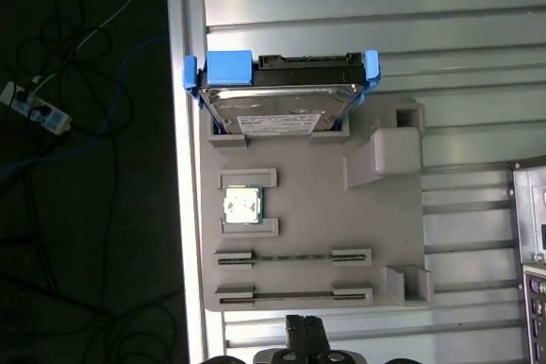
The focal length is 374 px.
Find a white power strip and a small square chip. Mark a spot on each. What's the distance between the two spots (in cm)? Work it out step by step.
White power strip: pixel (36, 109), depth ≈ 117.9 cm
Small square chip: pixel (245, 207), depth ≈ 35.4 cm
Difference in the image plane ≈ 77.9 cm
Depth difference = 117.9 − 35.4 = 82.5 cm
Straight-line distance = √(difference in the image plane² + depth difference²) = √(77.9² + 82.5²) = 113.5 cm
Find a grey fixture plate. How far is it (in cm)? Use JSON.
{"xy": [309, 196], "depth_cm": 36.7}
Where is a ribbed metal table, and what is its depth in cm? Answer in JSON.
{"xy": [348, 8], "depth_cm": 38.1}
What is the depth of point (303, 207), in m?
0.367
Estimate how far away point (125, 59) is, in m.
1.219
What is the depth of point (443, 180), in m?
0.375
